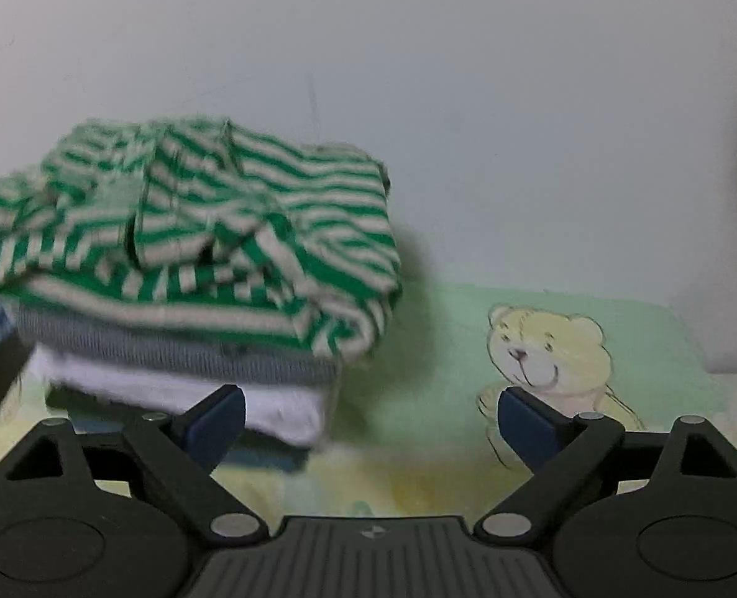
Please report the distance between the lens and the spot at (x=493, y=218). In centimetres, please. ~50.3 centimetres.
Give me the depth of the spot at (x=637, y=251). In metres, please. ~0.522 metres.
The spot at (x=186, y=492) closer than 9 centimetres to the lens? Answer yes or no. Yes.
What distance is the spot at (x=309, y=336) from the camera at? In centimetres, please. ~23.6 centimetres.
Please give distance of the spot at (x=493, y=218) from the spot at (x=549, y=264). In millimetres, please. ~102 millimetres.
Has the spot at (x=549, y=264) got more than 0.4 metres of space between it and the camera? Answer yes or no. Yes.
